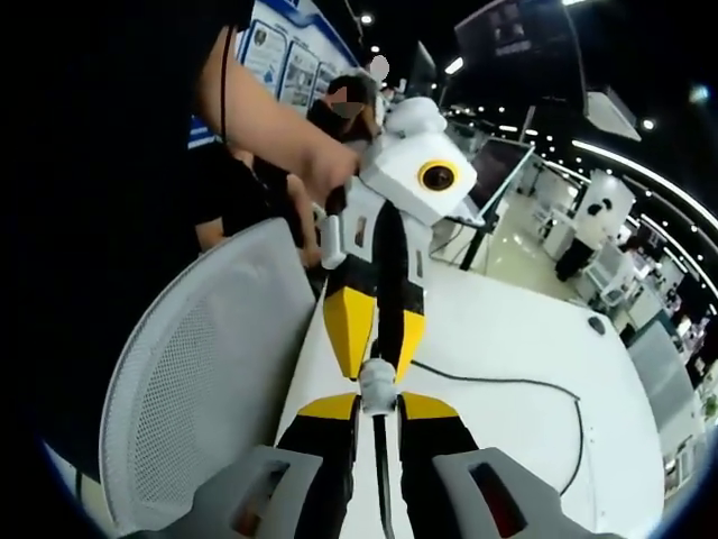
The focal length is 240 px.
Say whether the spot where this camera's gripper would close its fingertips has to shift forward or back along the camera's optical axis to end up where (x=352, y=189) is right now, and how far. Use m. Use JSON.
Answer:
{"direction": "forward", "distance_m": 0.029}

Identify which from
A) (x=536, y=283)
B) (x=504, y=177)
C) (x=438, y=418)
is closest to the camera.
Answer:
(x=438, y=418)

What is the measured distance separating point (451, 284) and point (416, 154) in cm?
47.3

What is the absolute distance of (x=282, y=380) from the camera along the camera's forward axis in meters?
0.31

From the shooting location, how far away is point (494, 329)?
0.47m

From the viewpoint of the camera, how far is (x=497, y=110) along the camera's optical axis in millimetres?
3540

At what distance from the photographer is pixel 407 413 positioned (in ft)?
0.28

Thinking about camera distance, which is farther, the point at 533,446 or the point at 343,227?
the point at 533,446

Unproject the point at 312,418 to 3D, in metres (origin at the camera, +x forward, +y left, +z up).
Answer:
(0.077, 0.022, -0.052)

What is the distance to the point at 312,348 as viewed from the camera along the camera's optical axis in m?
0.34

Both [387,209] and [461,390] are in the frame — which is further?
[461,390]

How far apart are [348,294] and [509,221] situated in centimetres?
482.8

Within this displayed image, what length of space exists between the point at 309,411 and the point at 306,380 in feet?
0.81

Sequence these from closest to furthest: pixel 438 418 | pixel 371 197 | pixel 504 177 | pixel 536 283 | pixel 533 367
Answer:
pixel 438 418 → pixel 371 197 → pixel 533 367 → pixel 504 177 → pixel 536 283

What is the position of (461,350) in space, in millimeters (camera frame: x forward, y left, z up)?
(402, -170, -133)

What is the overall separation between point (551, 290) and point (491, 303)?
8.954 feet

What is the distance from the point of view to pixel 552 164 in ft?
12.65

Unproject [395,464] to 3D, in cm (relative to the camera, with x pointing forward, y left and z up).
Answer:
(22.9, -3.2, -23.1)

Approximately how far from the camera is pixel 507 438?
0.876 feet

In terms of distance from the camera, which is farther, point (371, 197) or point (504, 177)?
point (504, 177)

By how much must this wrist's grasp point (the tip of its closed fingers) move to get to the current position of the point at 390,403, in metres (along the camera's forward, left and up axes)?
(-0.016, -0.007, -0.002)

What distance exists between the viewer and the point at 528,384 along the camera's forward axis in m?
0.36

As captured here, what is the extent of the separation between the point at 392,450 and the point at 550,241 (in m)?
4.27

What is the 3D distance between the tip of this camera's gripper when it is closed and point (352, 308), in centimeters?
4.8

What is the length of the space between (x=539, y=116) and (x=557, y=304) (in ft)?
16.98

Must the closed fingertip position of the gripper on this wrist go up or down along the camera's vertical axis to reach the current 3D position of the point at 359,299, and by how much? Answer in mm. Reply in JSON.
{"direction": "up", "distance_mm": 50}

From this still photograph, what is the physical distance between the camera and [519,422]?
291 millimetres
